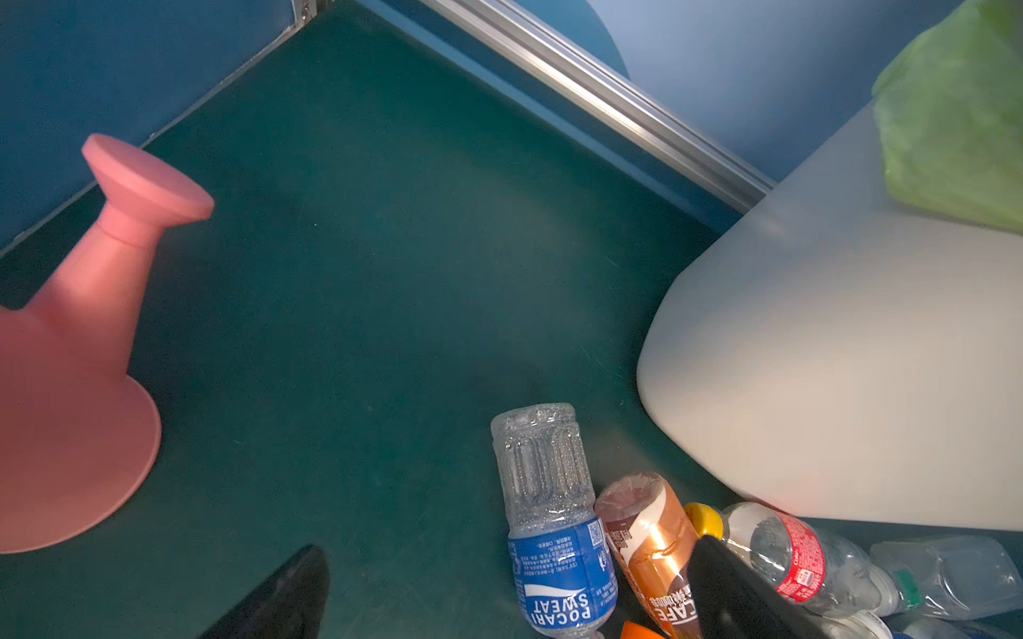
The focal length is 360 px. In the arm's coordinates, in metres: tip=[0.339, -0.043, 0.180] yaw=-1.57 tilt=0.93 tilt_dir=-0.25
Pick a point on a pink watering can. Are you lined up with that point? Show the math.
Pink watering can: at (80, 418)
Spot straight below the gripper: (419, 532)
Gap right in the image ≈ -0.161 m
Gap up in the image ≈ 0.047 m
Image right, in the arm's axes = (cos(yaw), sin(yaw)) = (cos(-1.57), sin(-1.57)) = (0.001, -1.000)
Image up, in the arm's axes = (-sin(yaw), cos(yaw)) = (1.000, 0.001)
Move = gap right × image right + gap up × image up = -0.161 × (0.001, -1.000) + 0.047 × (1.000, 0.001) = (0.047, 0.161) m
Target = tip + move = (0.339, -0.043) + (0.047, 0.161) = (0.386, 0.118) m
Length of the move = √(0.047² + 0.161²) = 0.168 m
Lined up (within 0.02 m)? 0.168 ≥ 0.02, so no
